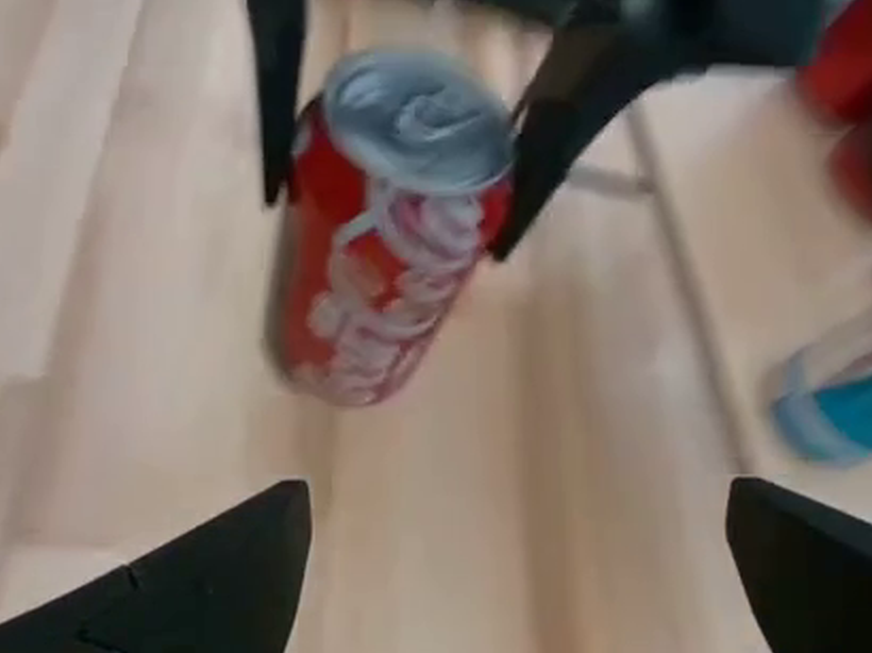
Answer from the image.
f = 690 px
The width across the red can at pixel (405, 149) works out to 6cm.
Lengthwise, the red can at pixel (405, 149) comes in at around 12cm.
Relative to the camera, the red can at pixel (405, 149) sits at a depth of 18cm.
